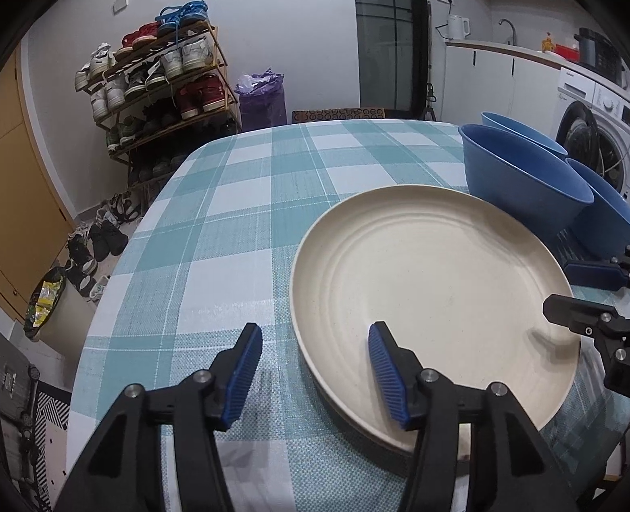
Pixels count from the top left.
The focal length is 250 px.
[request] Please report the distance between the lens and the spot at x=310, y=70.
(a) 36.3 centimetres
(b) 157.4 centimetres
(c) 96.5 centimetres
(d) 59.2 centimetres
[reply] c
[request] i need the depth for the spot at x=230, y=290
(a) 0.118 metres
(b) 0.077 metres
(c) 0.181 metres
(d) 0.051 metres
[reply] c
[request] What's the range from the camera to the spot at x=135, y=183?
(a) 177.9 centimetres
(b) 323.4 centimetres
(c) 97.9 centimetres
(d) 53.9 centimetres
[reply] c
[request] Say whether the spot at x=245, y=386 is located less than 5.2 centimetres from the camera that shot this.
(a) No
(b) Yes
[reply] a
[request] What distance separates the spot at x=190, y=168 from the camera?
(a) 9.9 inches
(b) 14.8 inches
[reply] b
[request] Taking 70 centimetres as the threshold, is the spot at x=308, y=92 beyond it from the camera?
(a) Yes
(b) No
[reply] a
